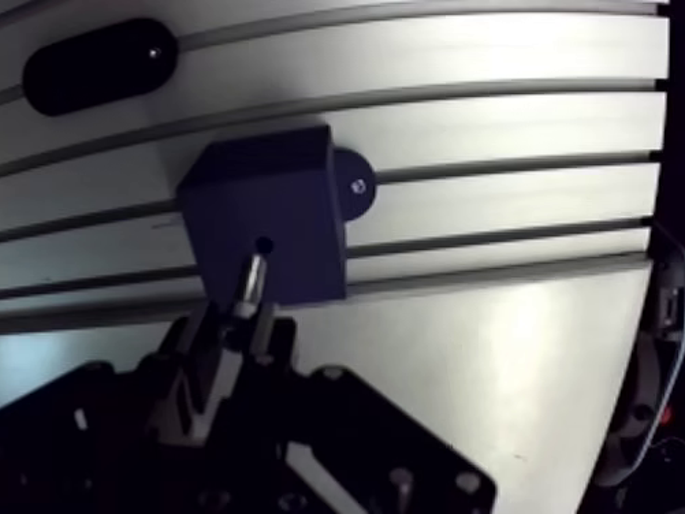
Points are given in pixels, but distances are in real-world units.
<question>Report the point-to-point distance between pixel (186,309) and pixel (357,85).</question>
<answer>0.193 m</answer>
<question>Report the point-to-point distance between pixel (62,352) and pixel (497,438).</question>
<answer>0.372 m</answer>
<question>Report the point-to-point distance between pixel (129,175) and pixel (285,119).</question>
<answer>0.108 m</answer>
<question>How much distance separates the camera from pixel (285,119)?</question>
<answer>0.298 m</answer>
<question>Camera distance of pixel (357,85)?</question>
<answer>0.287 m</answer>
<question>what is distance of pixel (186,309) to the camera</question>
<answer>0.358 m</answer>
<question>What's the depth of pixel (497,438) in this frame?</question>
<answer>0.423 m</answer>
